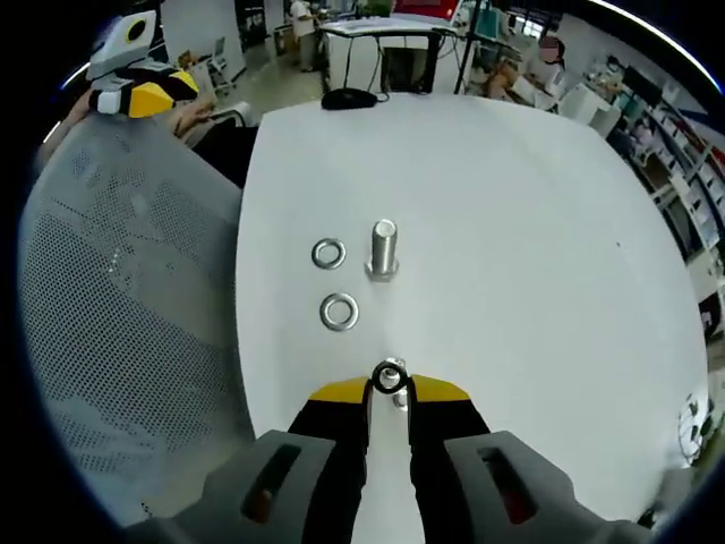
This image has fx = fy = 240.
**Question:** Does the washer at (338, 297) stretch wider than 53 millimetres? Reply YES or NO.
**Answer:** NO.

